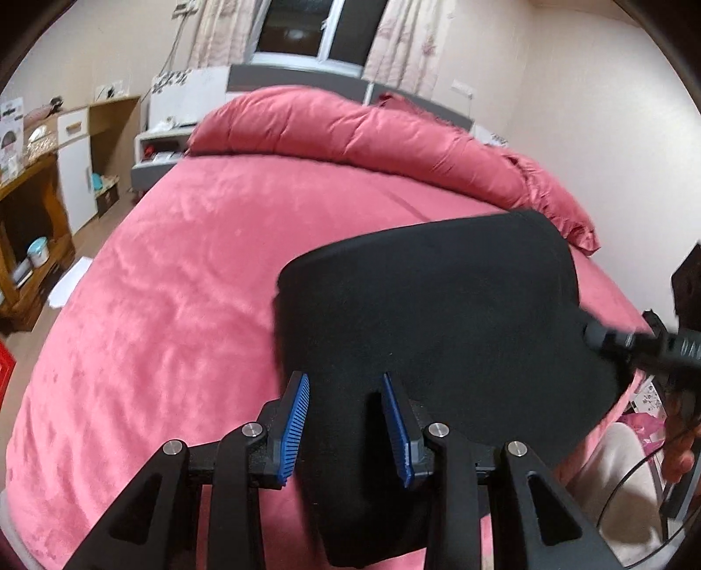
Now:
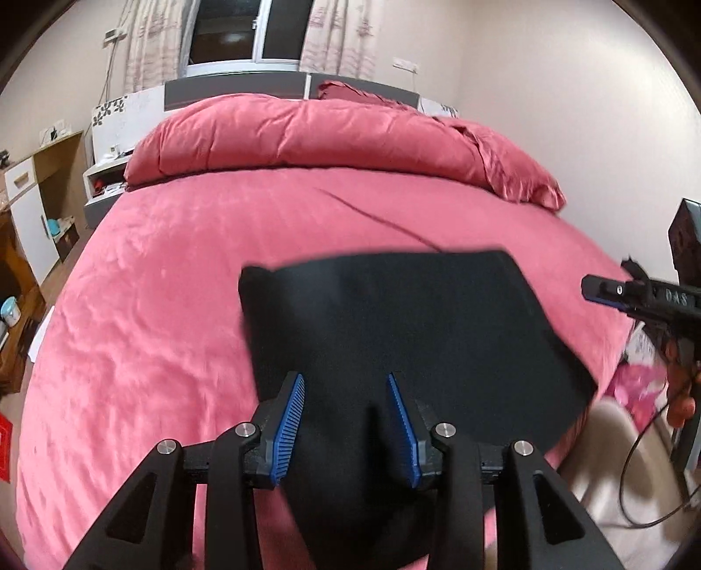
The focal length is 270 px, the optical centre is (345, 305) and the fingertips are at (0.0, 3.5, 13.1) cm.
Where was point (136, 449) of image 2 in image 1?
[193, 392]
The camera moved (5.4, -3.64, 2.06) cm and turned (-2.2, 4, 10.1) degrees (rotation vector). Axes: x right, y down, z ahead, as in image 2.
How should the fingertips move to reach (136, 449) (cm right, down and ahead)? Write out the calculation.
Match in image 1: (193, 392)
Lens distortion: too large to triangulate
Estimated depth ≈ 13.9 cm
Right of the camera ≈ -16.3 cm
Down from the camera ≈ 11.2 cm
From the fingertips = (right, down, depth) − fingertips = (-16.3, 11.2, 13.9) − (0.0, 3.5, 13.1) = (-16.3, 7.7, 0.8) cm
Between the fingers? no
